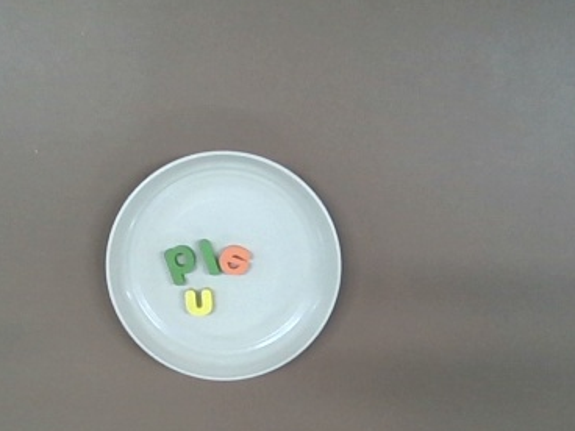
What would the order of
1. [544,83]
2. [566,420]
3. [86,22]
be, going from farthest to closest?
[566,420] → [544,83] → [86,22]

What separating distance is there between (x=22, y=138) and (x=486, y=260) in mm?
415

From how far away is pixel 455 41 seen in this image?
52.0 centimetres

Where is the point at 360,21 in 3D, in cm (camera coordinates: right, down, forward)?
(5.8, -15.6, 51.2)

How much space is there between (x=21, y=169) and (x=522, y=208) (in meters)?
0.433

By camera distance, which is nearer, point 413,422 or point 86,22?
point 86,22

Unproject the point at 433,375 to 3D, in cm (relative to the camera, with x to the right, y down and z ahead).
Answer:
(13.4, 14.9, 55.7)

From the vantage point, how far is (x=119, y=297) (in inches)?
19.92

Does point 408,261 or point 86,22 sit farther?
point 408,261

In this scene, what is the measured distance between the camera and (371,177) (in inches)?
20.83

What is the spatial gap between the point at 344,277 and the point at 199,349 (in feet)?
0.474

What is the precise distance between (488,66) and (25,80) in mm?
382

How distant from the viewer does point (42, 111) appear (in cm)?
50.1

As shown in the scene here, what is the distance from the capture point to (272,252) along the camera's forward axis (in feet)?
1.732

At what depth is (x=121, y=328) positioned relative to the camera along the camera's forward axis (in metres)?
0.530

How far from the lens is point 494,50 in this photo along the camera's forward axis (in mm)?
523

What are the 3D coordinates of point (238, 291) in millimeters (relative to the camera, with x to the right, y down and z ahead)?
(-44, 67, 530)

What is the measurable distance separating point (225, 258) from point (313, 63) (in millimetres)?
177

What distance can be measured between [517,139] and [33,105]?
408 mm

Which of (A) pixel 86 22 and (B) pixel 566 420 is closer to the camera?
(A) pixel 86 22

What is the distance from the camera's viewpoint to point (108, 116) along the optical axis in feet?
1.660

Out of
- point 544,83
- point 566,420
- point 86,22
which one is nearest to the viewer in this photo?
point 86,22

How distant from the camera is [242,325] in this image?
534 mm
